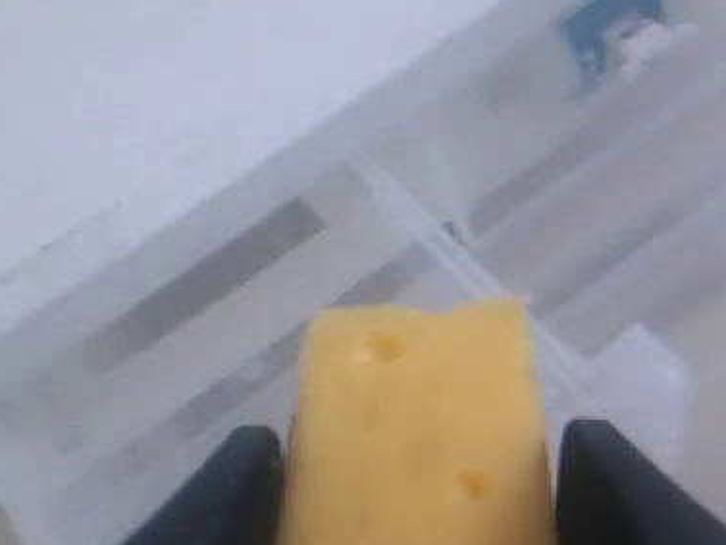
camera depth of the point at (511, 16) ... 277mm
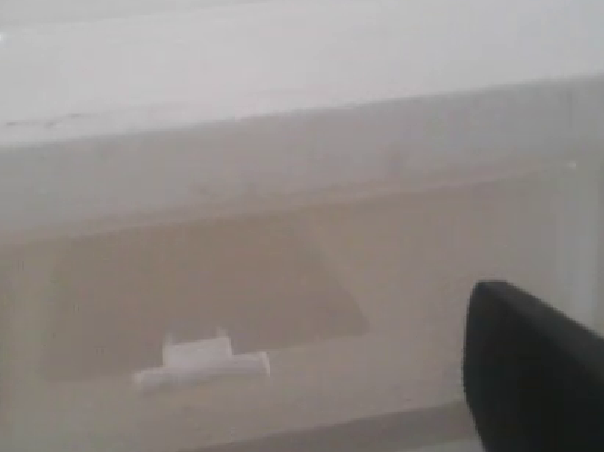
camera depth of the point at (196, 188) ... 137mm
